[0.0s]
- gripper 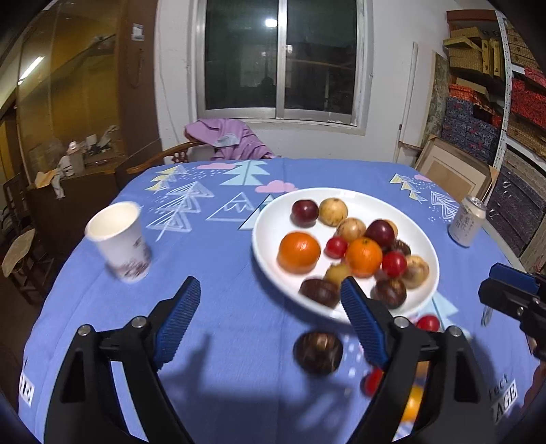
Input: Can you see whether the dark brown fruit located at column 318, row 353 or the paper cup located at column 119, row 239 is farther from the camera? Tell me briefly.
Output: The paper cup, I'd say.
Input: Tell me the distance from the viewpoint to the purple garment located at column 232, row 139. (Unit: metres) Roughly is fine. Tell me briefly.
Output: It's about 0.96 m away.
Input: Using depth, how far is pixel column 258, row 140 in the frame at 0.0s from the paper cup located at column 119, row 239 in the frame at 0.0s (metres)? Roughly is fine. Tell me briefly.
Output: I'd say 0.92 m.
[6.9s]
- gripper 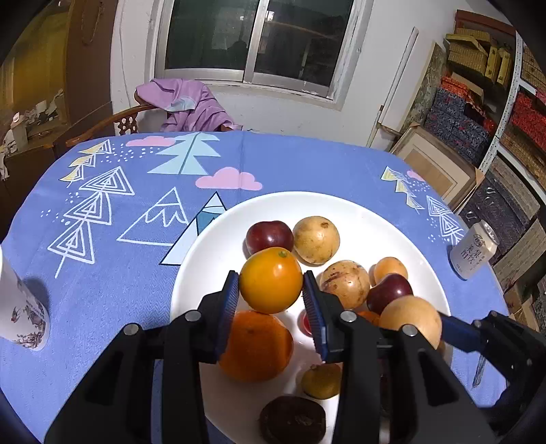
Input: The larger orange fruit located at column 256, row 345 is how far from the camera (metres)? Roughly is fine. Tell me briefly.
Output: It's 0.10 m away.
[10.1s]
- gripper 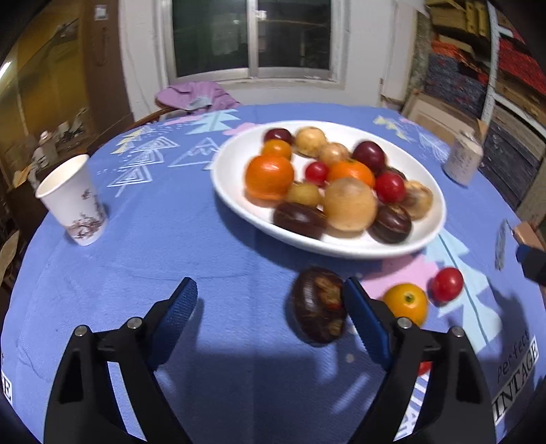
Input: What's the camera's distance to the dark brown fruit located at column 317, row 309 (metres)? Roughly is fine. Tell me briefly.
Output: Roughly 0.11 m.
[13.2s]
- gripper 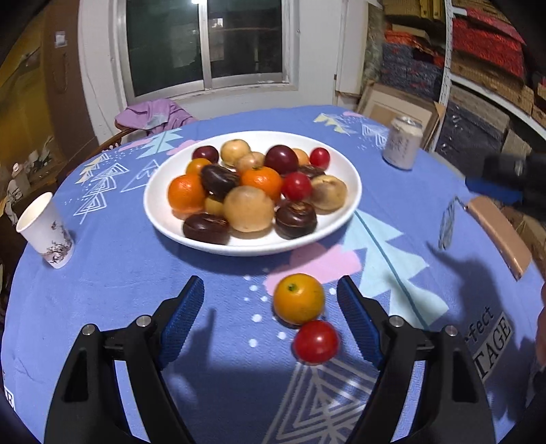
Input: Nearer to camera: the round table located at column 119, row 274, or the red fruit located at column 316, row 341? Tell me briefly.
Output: The red fruit.
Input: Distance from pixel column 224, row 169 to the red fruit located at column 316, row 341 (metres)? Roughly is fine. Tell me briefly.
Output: It's about 0.17 m.
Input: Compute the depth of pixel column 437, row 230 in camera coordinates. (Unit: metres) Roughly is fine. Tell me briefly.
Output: Close to 0.21 m.
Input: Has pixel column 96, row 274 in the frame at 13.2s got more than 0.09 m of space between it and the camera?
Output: Yes
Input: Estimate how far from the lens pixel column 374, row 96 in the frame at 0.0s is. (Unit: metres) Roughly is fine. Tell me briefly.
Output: I'd say 1.08 m.
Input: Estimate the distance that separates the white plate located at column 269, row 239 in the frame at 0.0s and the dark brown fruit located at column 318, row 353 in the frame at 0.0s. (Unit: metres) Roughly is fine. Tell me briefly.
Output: It's about 0.16 m.
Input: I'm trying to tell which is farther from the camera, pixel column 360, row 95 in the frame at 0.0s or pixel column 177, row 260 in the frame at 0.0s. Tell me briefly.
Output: Pixel column 360, row 95 in the frame at 0.0s sits farther back.
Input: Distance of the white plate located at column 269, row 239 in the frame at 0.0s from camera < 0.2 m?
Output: No
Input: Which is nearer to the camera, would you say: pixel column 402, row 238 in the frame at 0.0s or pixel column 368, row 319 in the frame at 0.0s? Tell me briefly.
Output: The nearer one is pixel column 368, row 319 in the frame at 0.0s.
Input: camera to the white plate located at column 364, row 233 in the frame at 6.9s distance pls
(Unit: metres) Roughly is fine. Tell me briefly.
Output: I'd estimate 0.23 m.
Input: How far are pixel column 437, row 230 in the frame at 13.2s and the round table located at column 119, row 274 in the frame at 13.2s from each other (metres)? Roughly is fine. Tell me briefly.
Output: Around 0.38 m, point to point.
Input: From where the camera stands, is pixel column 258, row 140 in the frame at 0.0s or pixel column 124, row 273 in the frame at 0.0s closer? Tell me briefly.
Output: Pixel column 124, row 273 in the frame at 0.0s sits closer.
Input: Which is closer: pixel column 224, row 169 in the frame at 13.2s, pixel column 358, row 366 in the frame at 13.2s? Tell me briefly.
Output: Pixel column 358, row 366 in the frame at 13.2s is closer to the camera.
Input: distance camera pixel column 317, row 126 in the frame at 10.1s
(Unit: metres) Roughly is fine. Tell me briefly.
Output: Its depth is about 0.29 m.
